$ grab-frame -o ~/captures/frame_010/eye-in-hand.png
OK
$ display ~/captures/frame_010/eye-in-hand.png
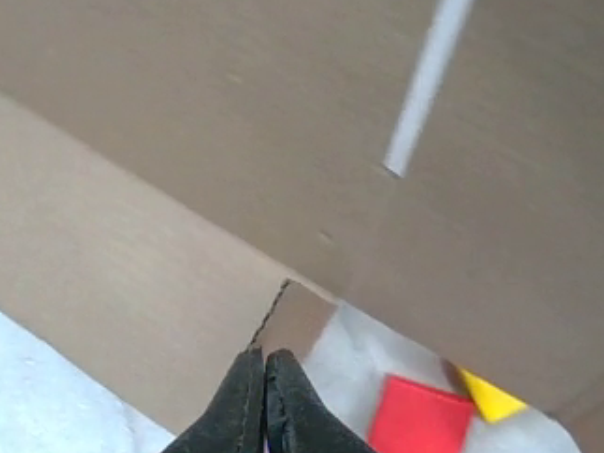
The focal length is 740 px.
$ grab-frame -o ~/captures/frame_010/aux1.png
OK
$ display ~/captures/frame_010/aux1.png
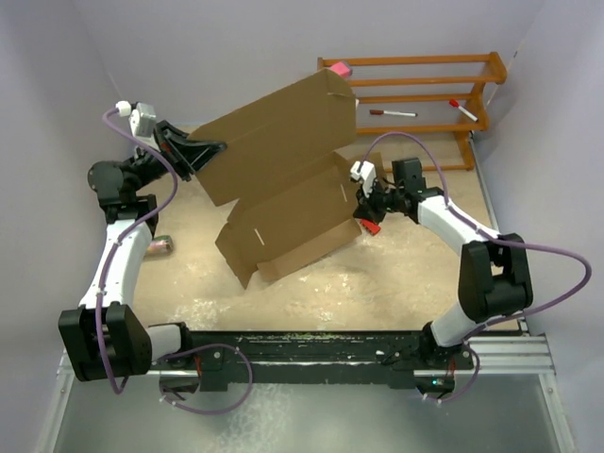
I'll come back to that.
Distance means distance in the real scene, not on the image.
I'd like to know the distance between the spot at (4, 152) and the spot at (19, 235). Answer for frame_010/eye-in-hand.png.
27 mm
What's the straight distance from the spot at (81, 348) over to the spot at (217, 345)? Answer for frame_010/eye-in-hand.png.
46 mm
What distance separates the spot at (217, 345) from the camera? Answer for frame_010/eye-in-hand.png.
231 mm
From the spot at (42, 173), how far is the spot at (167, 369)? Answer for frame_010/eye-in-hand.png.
76 mm
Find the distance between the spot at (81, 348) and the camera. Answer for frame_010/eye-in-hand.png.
237 mm
